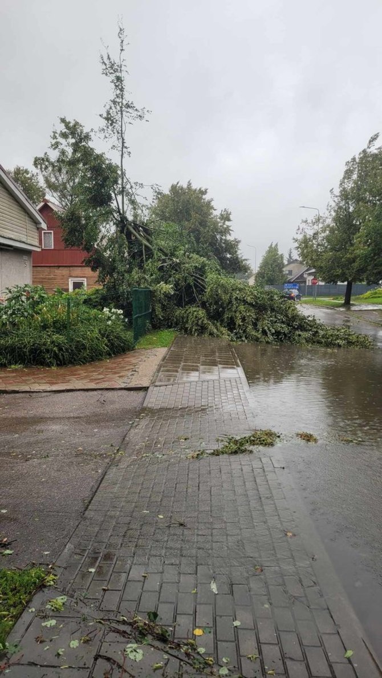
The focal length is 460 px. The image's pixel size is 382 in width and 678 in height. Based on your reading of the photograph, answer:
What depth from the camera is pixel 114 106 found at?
57.3ft

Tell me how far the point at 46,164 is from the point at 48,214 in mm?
12756

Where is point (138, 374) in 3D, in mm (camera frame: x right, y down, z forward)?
(-1038, 690, 9008)

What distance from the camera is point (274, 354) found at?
39.9 ft

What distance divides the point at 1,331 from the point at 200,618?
8825 mm

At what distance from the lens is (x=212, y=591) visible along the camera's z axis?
263cm

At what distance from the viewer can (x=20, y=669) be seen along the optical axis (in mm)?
2107

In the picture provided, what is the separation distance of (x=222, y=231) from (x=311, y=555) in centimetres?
4388

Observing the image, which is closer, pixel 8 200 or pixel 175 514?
pixel 175 514

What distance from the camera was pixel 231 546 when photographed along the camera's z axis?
3.09m

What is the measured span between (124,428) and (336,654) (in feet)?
12.9

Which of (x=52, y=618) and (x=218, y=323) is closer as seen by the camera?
(x=52, y=618)

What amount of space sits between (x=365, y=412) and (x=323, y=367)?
3.82m

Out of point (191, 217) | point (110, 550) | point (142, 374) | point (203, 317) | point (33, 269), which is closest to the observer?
point (110, 550)

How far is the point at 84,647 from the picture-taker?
2.22 meters

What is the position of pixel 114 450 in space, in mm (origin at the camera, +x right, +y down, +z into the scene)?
(-834, 1212, 4977)

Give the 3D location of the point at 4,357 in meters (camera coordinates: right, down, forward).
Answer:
(-3.90, 0.39, 9.59)

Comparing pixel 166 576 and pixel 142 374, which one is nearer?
pixel 166 576

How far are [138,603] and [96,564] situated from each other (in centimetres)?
48

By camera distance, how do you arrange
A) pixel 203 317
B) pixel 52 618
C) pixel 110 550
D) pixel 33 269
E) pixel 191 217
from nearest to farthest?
pixel 52 618, pixel 110 550, pixel 203 317, pixel 33 269, pixel 191 217

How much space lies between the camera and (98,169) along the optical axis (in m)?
16.4

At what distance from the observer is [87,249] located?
669 inches

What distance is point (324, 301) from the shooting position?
4284 centimetres
